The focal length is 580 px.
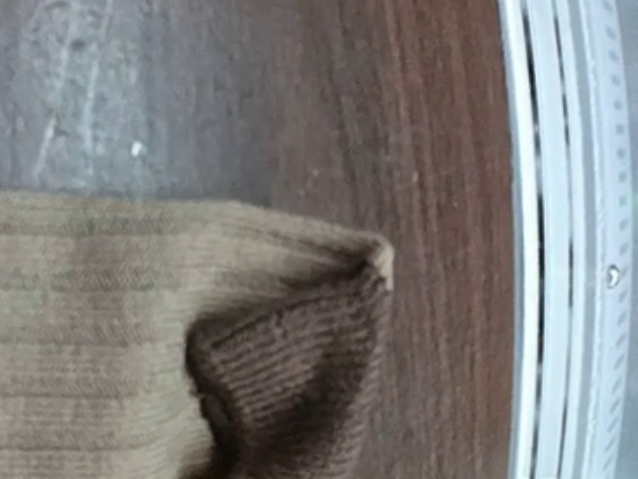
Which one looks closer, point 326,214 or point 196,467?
point 196,467

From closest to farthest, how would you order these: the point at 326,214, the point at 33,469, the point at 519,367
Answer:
the point at 33,469 → the point at 326,214 → the point at 519,367

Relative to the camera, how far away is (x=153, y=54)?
80 millimetres

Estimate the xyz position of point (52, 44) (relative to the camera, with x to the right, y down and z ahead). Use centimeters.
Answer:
(-3.5, -2.6, 6.8)

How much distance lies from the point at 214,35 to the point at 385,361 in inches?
2.94

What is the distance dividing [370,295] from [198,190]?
32mm

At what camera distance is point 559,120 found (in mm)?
191

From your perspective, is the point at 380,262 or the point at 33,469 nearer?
the point at 33,469

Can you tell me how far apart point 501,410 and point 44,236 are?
0.478ft

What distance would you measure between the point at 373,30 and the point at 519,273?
0.091 m

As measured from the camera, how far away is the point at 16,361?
63 mm

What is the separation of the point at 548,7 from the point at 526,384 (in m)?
0.129

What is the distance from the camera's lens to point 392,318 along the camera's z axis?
12.4cm

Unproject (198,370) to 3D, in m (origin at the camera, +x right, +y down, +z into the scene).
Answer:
(-0.017, 0.019, 0.082)

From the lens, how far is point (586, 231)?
211 mm

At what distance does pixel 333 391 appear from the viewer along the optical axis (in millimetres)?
90

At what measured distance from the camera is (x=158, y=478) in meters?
0.077

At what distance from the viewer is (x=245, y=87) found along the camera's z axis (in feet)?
0.303

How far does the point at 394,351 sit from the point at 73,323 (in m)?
0.075

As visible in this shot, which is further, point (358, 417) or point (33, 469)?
point (358, 417)

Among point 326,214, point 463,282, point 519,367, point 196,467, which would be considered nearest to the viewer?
point 196,467

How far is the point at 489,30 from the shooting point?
15.4 cm

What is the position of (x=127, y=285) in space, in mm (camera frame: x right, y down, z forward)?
(-25, 6, 72)
